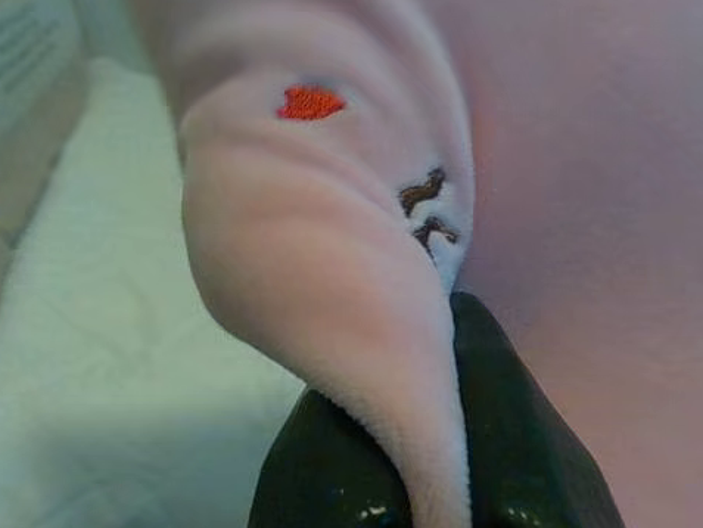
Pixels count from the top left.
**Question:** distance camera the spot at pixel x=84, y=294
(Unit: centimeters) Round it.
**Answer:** 56 cm

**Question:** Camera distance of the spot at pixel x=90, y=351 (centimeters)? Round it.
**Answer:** 50 cm

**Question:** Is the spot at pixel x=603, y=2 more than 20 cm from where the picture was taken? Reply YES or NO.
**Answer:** NO

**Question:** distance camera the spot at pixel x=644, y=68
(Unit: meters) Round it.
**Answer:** 0.09 m

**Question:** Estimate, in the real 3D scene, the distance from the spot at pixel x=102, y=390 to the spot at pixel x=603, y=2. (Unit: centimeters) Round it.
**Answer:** 46 cm

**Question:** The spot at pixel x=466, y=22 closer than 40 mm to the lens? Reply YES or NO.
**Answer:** NO

